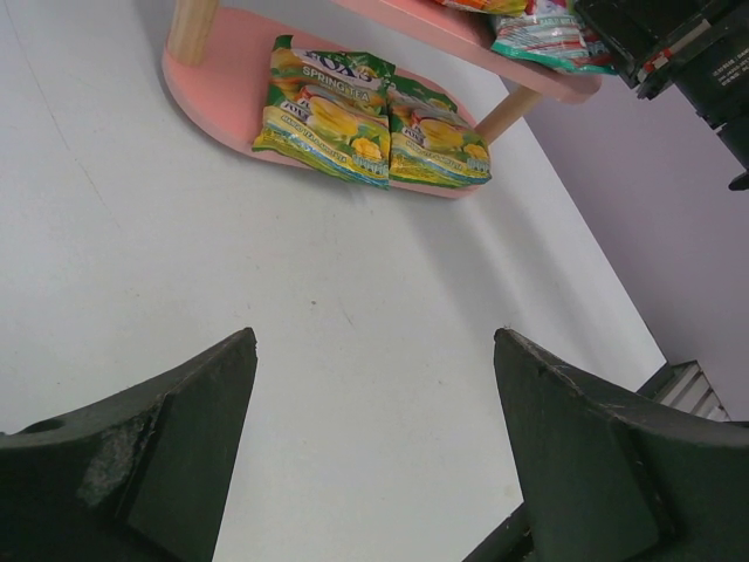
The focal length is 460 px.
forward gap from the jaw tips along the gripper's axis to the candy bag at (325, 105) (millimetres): 318
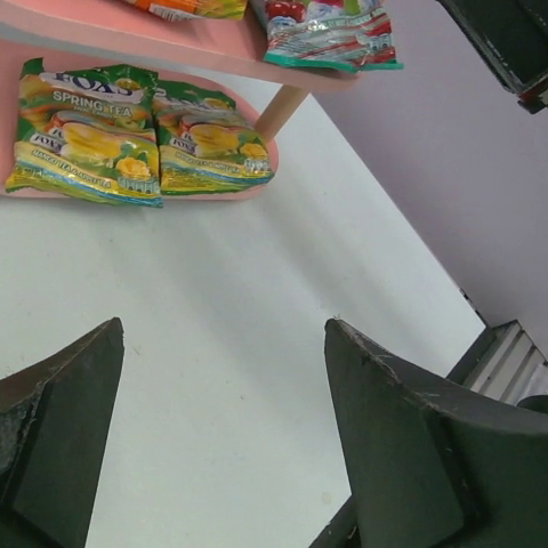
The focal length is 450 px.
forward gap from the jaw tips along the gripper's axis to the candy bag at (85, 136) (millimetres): 265
